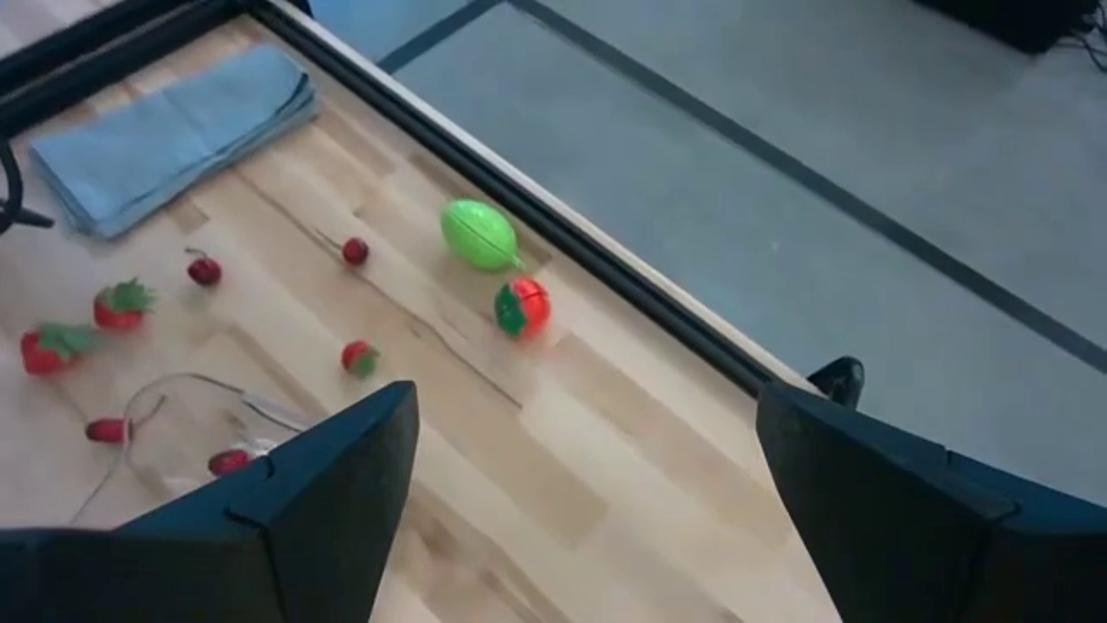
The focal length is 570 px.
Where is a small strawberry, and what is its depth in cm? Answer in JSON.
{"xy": [358, 353], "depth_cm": 42.4}
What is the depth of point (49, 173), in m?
0.485
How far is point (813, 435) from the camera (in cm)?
9.0
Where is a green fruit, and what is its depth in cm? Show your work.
Pixel: (478, 232)
Edges: (445, 211), (519, 261)
Span in the image = √((519 − 445)² + (261 − 211)²) = 89 px
Physical span ≈ 7.4 cm
Depth = focal length × physical span / span in the image = 570 × 7.4 / 89 = 47.4 cm
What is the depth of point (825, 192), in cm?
166.3
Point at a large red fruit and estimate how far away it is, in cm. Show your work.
Pixel: (524, 296)
Edges: (502, 327), (542, 287)
Span in the image = √((542 − 502)² + (327 − 287)²) = 57 px
Physical span ≈ 4.4 cm
Depth = focal length × physical span / span in the image = 570 × 4.4 / 57 = 44.0 cm
